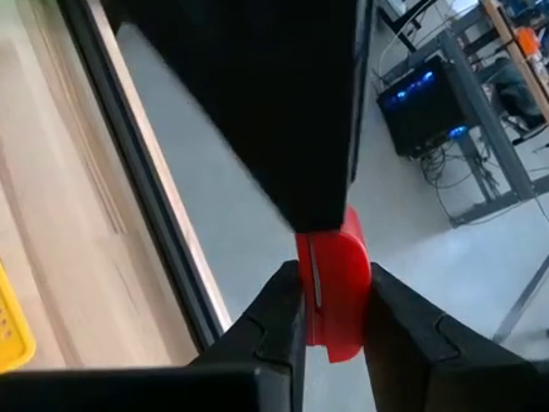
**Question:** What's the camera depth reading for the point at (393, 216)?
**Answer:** 2.37 meters

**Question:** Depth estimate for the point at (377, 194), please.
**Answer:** 2.34 meters

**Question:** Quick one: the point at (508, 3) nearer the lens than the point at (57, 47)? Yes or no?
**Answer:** no

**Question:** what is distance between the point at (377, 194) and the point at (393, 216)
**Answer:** 0.17 meters

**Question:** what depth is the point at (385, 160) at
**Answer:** 2.57 meters

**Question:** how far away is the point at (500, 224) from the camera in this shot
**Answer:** 3.41 meters

